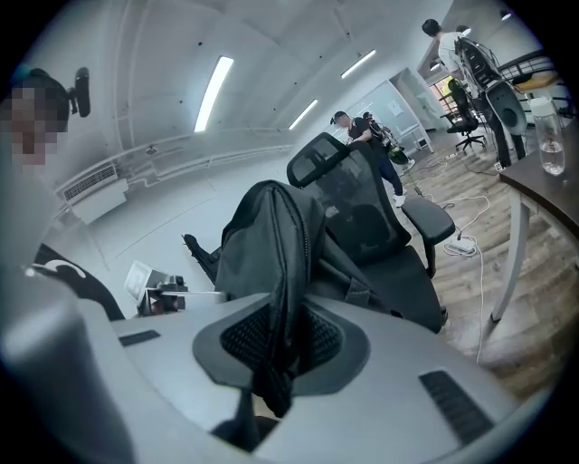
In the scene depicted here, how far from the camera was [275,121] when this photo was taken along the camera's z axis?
3.943m

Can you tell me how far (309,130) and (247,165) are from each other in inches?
102.99

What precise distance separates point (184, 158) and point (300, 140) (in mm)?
3958

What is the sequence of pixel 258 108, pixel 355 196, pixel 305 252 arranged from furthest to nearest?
1. pixel 258 108
2. pixel 355 196
3. pixel 305 252

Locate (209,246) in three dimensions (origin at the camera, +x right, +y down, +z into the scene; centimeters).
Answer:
(-157.3, 32.2, 244.6)

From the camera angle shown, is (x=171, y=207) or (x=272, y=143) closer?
(x=171, y=207)

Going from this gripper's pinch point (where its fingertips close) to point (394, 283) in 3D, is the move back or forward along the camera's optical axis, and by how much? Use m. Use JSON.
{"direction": "forward", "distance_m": 0.378}

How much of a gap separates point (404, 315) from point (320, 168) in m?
0.755

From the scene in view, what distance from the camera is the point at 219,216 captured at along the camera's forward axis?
279.6 cm

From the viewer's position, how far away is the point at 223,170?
3.234m

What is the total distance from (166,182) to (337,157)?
3.345 meters

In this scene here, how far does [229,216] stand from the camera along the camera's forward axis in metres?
2.942

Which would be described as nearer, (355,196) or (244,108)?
(355,196)

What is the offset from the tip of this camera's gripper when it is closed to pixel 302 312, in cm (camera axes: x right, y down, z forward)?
(1.6, 0.6, -1.8)

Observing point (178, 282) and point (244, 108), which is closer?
point (178, 282)

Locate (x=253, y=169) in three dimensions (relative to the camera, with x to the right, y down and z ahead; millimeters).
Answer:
(-1092, -1826, 3868)

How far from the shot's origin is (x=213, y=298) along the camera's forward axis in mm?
175

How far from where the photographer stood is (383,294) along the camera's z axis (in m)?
0.482

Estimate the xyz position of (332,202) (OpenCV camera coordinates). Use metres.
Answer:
(0.234, -0.148, 0.727)

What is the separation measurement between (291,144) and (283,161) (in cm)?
74.9

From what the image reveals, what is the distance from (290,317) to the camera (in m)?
0.087

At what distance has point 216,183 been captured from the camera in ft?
9.873

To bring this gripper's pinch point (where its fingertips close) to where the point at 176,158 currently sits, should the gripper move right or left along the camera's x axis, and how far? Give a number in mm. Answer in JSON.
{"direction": "left", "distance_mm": 2377}

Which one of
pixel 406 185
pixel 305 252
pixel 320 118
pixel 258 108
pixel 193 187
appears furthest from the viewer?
pixel 320 118

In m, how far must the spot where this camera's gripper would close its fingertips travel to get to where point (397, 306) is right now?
0.550

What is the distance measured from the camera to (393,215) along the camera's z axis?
22.25 inches

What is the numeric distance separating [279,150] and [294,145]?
783 millimetres
